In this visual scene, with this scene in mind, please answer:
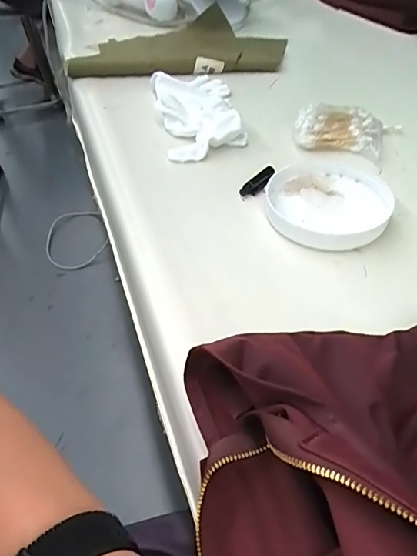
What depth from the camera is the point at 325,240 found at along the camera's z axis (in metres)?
0.377

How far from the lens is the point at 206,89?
58.0cm

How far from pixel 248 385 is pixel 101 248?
50.97 inches

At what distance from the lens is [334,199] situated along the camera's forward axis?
0.428 m

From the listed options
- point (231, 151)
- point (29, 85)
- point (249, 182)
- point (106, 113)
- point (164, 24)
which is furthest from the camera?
point (29, 85)

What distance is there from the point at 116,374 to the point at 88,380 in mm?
94

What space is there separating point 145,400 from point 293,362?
0.933 m

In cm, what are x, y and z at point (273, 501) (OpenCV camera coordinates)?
(3.2, 11.2, 22.3)

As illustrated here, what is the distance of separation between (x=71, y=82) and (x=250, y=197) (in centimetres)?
37.1

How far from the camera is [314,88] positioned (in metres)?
0.658

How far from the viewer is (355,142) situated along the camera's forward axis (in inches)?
19.16

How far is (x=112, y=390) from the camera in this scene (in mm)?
1139

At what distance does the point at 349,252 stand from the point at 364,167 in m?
0.137

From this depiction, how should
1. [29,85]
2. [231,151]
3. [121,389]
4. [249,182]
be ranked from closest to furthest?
[249,182] < [231,151] < [121,389] < [29,85]

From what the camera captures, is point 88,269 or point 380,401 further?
point 88,269

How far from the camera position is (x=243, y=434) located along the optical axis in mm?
229

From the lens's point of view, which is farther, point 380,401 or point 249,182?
point 249,182

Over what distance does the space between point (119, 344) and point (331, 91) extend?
32.10 inches

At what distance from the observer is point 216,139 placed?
19.05 inches

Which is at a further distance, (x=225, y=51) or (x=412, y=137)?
(x=225, y=51)

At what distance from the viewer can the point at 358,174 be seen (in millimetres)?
447

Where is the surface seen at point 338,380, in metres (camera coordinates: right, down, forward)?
(0.071, 0.056, 0.246)

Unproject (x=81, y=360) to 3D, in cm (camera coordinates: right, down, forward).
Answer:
(-36.0, 23.2, 126.3)
